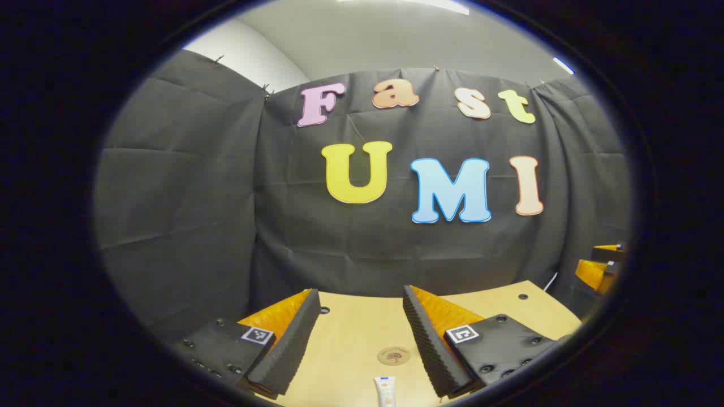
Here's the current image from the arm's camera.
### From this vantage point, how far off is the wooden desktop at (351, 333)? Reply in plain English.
It's 463 mm away.

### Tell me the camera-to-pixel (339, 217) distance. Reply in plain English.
970 mm from the camera.

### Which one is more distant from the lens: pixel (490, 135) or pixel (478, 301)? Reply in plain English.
pixel (490, 135)

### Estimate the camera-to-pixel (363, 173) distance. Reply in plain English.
It's roughly 949 mm from the lens.

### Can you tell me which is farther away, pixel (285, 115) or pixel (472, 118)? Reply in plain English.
Looks like pixel (285, 115).

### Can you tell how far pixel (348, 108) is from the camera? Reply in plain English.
Roughly 1013 mm.

